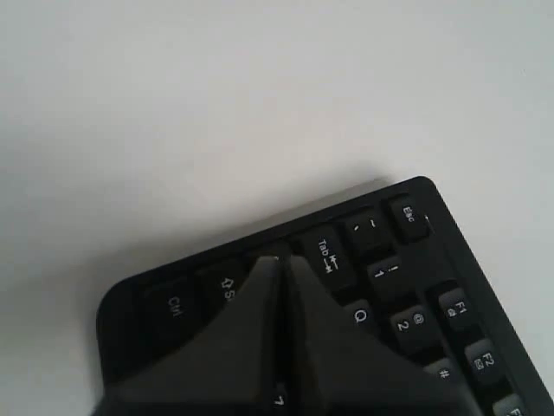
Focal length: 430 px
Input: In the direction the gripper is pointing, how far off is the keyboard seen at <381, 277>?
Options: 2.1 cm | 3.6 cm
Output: 3.6 cm
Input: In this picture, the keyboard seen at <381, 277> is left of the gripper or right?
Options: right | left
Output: right
